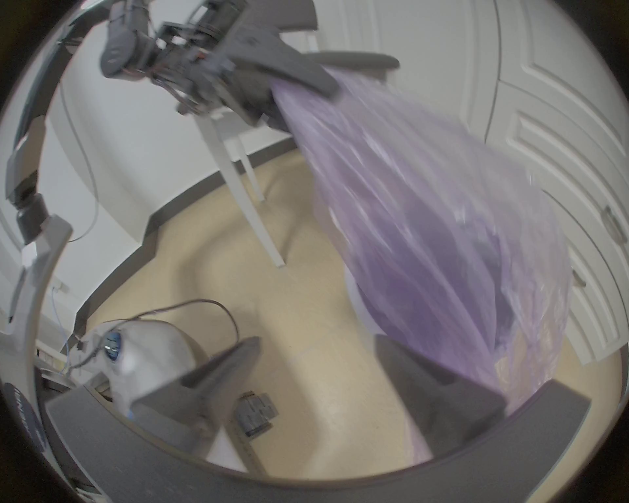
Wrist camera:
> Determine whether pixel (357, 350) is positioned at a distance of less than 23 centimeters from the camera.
Nope
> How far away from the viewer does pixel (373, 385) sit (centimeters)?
27.7 centimeters
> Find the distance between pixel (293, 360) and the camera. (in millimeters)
330 millimeters
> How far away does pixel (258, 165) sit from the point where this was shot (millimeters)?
962 millimeters
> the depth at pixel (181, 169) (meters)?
0.723 meters
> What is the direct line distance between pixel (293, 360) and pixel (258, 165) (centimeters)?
104.6 centimeters
